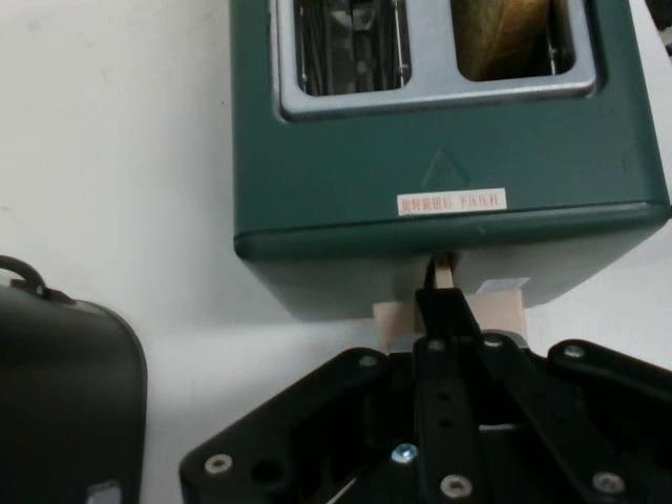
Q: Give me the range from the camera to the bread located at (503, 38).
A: roughly 21.0 cm
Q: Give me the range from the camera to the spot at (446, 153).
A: roughly 18.1 cm
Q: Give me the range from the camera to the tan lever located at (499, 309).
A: roughly 24.2 cm
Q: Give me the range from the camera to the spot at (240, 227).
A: roughly 18.4 cm
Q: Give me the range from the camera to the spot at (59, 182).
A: roughly 36.4 cm
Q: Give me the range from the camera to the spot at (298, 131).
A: roughly 18.7 cm
